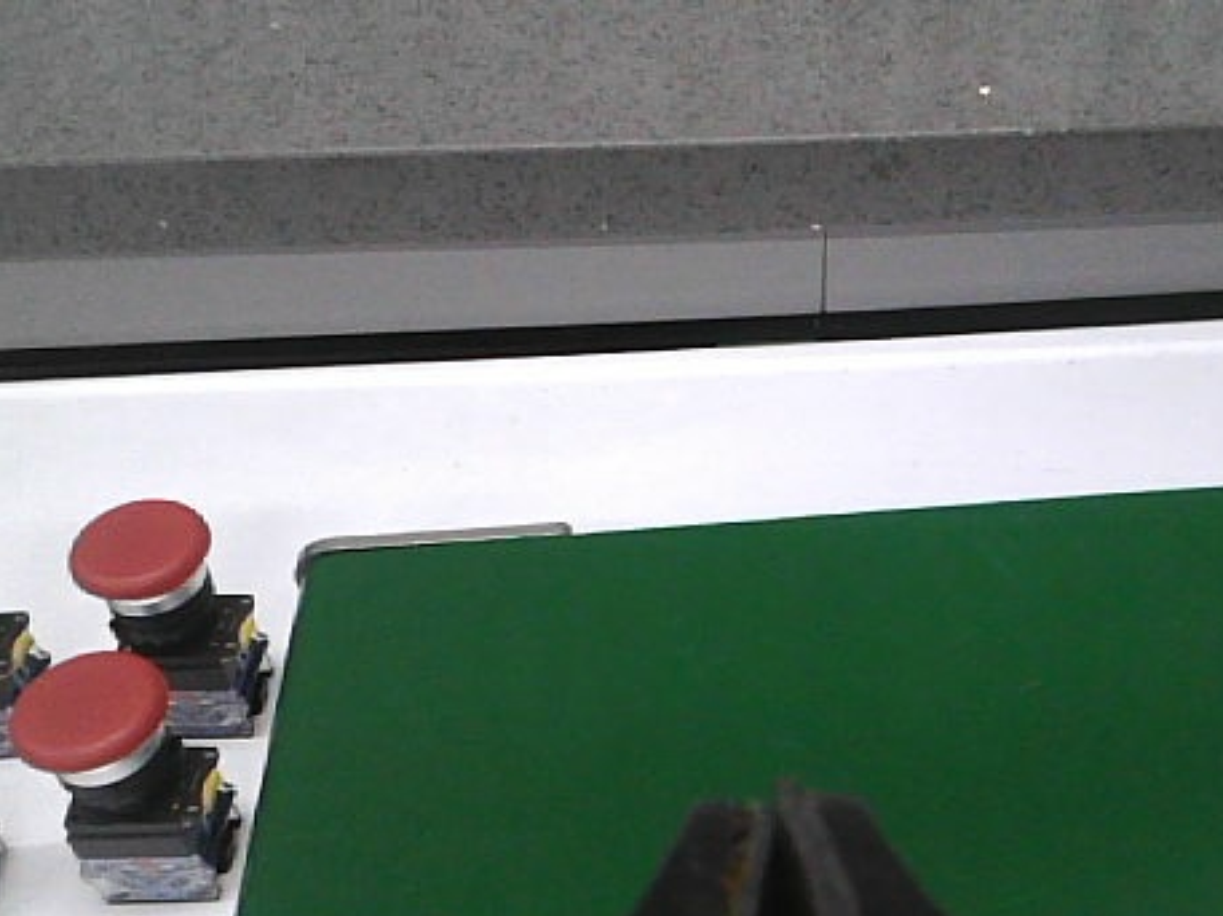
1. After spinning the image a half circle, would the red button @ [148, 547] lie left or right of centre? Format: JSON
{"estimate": "right"}
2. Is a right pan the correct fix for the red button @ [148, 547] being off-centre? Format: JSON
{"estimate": "no"}
